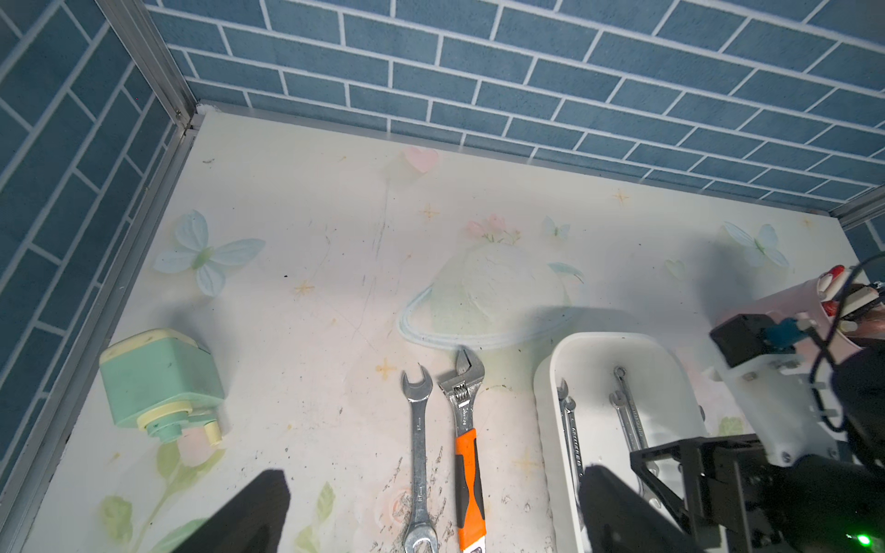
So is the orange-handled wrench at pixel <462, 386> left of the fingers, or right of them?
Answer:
right
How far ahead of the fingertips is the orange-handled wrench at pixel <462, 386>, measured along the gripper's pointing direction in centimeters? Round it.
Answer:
21 cm
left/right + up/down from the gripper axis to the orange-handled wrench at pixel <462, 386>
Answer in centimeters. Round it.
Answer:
3 cm right / 16 cm down
